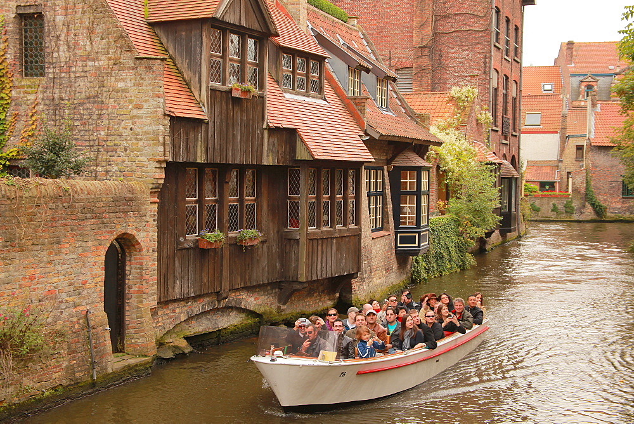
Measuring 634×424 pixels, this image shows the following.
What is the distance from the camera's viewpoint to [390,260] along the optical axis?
2217 cm

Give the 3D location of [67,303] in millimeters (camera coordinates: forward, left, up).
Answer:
(11633, 3803, -1397)

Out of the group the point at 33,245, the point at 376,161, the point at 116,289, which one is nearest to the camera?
the point at 33,245

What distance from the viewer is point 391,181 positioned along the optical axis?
2256 centimetres

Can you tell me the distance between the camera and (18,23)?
1438 centimetres

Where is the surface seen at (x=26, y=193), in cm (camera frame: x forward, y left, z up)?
(1084, 413, 26)

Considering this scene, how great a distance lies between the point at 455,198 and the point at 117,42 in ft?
61.1

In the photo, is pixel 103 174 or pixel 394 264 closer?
pixel 103 174

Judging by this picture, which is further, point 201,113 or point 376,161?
point 376,161

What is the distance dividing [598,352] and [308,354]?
7648mm

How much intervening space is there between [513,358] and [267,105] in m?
7.35

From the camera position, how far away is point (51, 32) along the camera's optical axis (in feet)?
46.2

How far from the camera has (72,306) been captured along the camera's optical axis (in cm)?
1173

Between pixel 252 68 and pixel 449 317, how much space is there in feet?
21.1

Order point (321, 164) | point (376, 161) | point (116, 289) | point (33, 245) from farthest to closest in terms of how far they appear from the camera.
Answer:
point (376, 161)
point (321, 164)
point (116, 289)
point (33, 245)

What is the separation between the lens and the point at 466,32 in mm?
36125

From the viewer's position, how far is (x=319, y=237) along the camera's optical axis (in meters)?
16.9

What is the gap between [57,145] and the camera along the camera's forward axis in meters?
13.2

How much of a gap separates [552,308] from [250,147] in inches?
413

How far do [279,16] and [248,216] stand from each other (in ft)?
18.8

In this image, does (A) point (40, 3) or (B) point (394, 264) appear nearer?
(A) point (40, 3)

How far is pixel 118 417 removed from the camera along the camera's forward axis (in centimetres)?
1119

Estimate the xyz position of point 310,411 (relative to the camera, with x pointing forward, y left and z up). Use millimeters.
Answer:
(11992, 95, -3134)
